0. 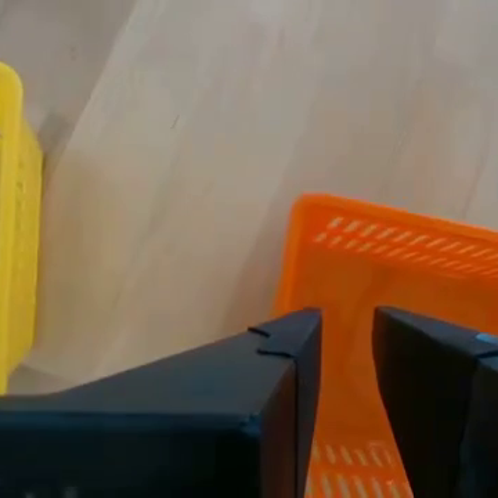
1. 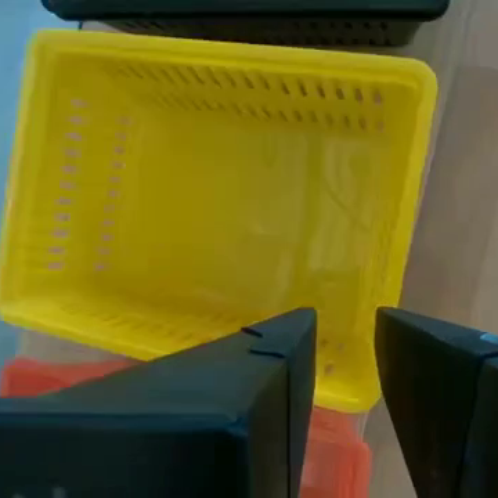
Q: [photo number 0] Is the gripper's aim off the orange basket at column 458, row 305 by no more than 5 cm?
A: No
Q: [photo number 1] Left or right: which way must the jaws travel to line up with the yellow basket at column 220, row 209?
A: It's left for the yellow basket at column 220, row 209.
